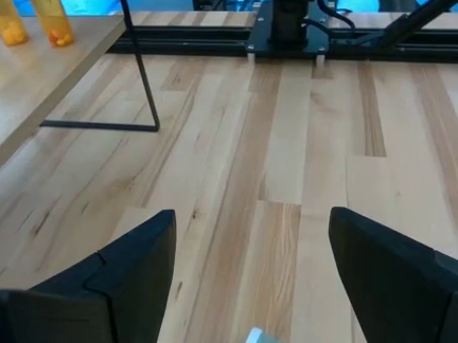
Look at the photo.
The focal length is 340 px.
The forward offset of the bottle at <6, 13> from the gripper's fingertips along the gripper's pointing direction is 23.8 cm.
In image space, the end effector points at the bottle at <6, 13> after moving up.
